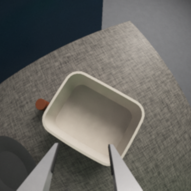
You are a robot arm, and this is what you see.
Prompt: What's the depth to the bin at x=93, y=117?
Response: About 33.1 cm.

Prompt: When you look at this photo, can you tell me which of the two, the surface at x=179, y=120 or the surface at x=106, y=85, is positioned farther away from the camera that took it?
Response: The surface at x=179, y=120.

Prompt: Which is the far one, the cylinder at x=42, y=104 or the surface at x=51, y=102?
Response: The cylinder at x=42, y=104.

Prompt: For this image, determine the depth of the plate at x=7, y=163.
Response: About 29.0 cm.

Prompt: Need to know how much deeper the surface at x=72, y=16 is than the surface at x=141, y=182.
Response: About 23.9 cm.

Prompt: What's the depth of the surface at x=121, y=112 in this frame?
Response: About 33.4 cm.

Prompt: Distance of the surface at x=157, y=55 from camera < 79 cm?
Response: Yes.

